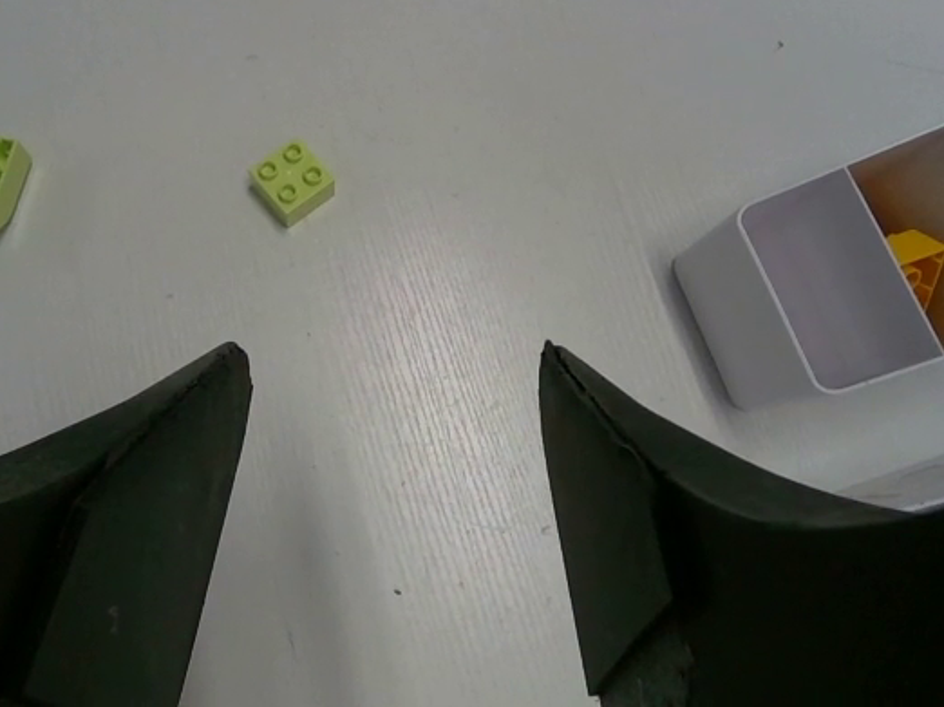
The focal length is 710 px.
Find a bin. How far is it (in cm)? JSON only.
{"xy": [731, 328], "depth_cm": 35.5}
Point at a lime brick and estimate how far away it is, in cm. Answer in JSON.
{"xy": [292, 183], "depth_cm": 35.7}
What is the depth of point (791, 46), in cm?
45.2
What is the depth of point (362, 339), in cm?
36.1
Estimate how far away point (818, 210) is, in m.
0.34
